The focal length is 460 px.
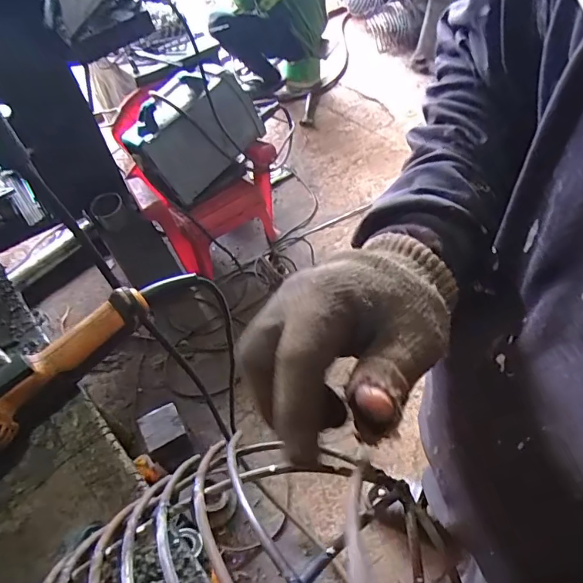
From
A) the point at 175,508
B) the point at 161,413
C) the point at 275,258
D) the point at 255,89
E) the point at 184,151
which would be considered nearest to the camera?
the point at 175,508

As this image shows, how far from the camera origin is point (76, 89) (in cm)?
108.9

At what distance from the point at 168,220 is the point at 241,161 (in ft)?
1.016

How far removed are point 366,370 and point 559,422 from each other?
0.101 metres

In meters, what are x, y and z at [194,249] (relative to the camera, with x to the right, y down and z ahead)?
(-0.312, -0.136, 1.489)

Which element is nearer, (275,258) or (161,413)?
(161,413)

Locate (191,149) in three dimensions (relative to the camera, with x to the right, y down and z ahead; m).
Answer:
(-0.298, -0.422, 1.371)

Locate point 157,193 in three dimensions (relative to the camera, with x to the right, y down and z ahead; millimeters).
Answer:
(-392, -288, 1350)

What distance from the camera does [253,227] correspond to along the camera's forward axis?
1.659m

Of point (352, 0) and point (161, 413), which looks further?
point (352, 0)

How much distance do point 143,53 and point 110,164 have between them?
377mm

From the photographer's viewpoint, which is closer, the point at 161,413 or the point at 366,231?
the point at 366,231

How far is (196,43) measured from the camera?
1.431m

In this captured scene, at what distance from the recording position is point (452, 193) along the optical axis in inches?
11.05

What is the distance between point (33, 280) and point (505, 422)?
162.5 centimetres

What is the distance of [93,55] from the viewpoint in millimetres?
1034

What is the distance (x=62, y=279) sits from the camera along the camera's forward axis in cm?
161.2

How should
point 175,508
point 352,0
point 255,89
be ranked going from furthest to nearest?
point 352,0 → point 255,89 → point 175,508

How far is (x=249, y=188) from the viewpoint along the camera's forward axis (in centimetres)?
151.0

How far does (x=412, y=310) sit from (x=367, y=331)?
0.027m

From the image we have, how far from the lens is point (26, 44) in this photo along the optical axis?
3.177ft

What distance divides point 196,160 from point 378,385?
1.319 metres

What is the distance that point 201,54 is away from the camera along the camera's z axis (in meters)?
1.467
